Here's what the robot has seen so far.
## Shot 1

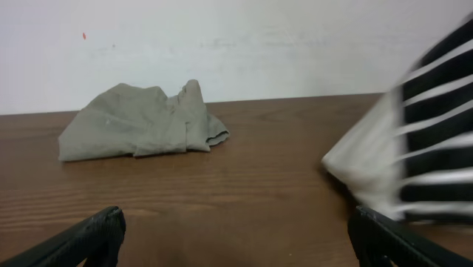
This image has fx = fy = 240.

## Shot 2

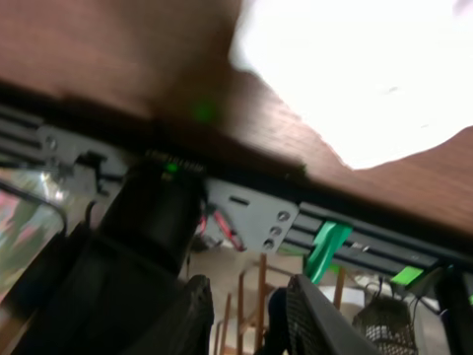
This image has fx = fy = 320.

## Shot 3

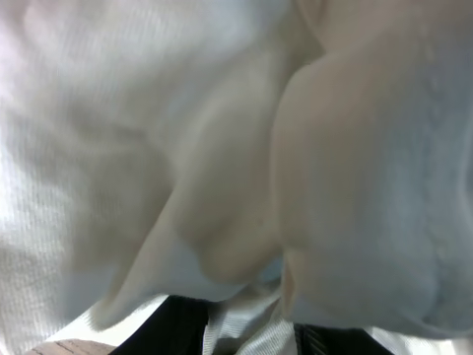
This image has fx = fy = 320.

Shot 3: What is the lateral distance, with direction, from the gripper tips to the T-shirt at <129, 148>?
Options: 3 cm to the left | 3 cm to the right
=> 3 cm to the left
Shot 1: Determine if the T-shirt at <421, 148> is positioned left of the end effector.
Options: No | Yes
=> No
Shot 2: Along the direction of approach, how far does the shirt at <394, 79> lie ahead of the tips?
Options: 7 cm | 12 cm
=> 12 cm
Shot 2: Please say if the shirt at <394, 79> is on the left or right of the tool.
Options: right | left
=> right
